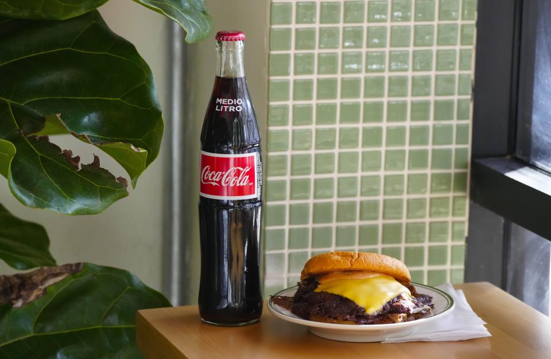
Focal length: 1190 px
**Which one is more distant from the lens: the burger or pixel (533, 2)?
A: pixel (533, 2)
B: the burger**
A

**The white plate — depth?
A: 0.76 m
B: 1.62 m
C: 1.11 m**
C

**I'd like the distance from the camera to the double beef patty at (350, 308).
A: 2.34 m
B: 1.11 m**
B

**please estimate depth for the white napkin
A: 1.16 m
B: 2.54 m**
A

**depth from camera for the burger top bun at (356, 264)
A: 1.13 m
B: 1.63 m**
A

**How much distance separates the camera from the coca-cola bottle at (231, 194)?
A: 0.71 m
B: 1.15 m**
B

**Using depth, how far is the white plate at (366, 330) from the burger at (356, 291)?
A: 0.17 m
B: 0.04 m
C: 0.08 m
D: 0.35 m**
B

